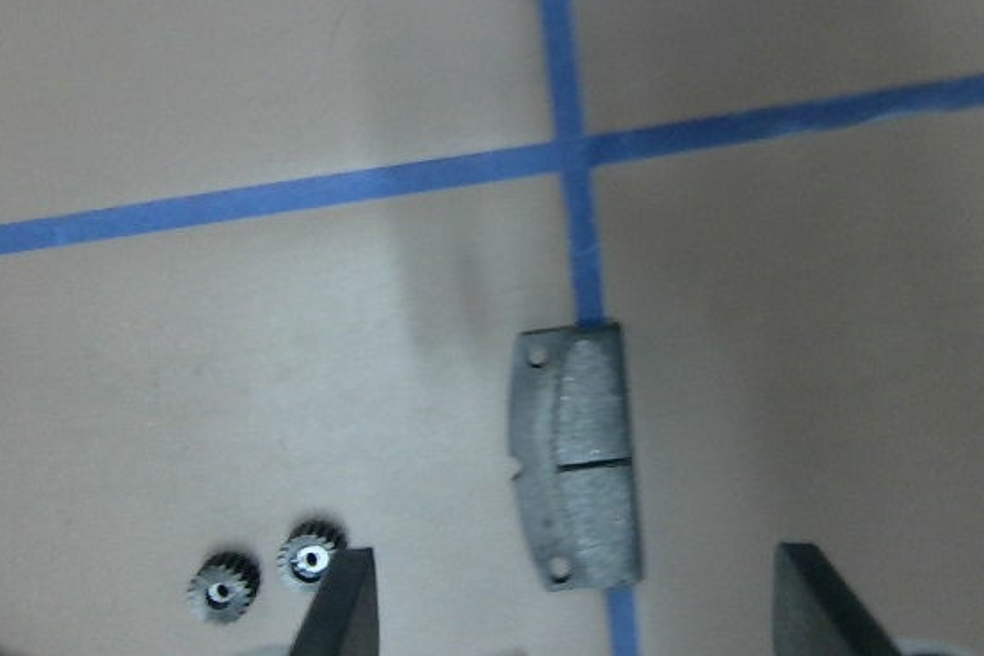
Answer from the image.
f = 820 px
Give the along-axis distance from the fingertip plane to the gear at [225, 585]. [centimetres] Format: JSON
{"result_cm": 10.9}
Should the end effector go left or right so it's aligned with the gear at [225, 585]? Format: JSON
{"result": "left"}
